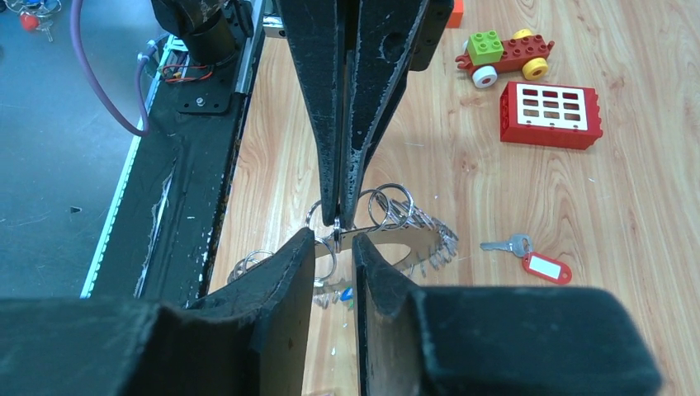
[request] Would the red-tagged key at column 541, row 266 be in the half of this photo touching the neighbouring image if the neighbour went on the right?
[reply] yes
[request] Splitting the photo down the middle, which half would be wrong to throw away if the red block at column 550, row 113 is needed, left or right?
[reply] right
